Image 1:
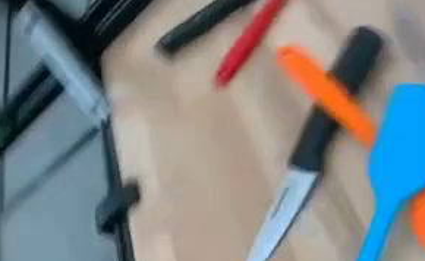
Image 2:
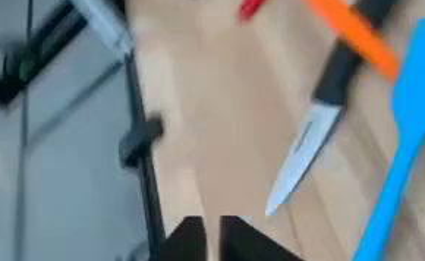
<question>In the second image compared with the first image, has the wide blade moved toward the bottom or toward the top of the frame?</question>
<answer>Toward the top.</answer>
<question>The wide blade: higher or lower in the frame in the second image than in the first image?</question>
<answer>Higher.</answer>
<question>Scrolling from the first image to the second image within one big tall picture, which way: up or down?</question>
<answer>Down.</answer>
